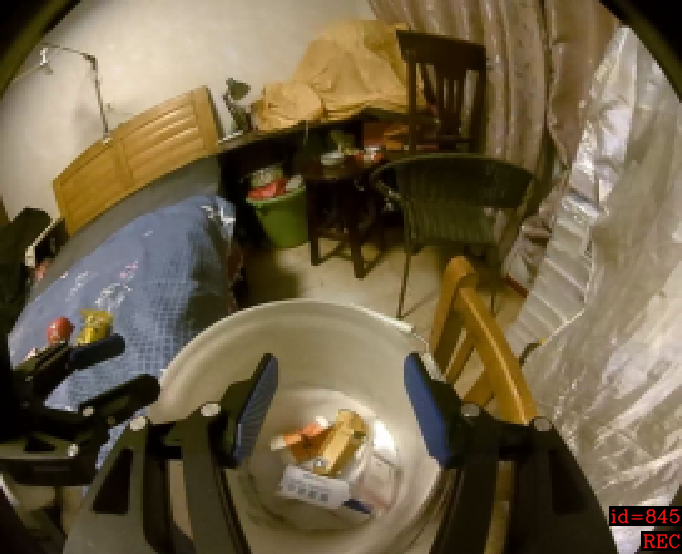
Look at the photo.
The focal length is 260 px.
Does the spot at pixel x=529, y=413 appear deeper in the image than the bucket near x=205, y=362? no
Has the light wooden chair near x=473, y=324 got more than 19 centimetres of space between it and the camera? yes
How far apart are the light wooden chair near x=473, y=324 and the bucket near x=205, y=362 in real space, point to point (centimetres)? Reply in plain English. The direct distance between the light wooden chair near x=473, y=324 and the bucket near x=205, y=362 works out to 28.1 centimetres.
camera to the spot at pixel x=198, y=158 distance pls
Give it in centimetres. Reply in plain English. Along the camera's viewing axis, the spot at pixel x=198, y=158 is 140.1 centimetres out.
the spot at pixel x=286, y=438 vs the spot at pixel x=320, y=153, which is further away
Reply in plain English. Ranking the spot at pixel x=286, y=438 and the spot at pixel x=320, y=153 by depth, the farther comes out as the spot at pixel x=320, y=153.
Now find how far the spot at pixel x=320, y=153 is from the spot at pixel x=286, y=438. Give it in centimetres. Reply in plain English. distance from the spot at pixel x=286, y=438 to the spot at pixel x=320, y=153 is roughly 118.9 centimetres
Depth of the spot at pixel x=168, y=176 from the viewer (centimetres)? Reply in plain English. The spot at pixel x=168, y=176 has a depth from the camera of 128.3 centimetres.
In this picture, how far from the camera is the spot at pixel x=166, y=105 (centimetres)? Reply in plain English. Along the camera's viewing axis, the spot at pixel x=166, y=105 is 110.4 centimetres out.
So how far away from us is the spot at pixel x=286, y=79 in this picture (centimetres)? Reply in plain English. The camera is separated from the spot at pixel x=286, y=79 by 133.0 centimetres.
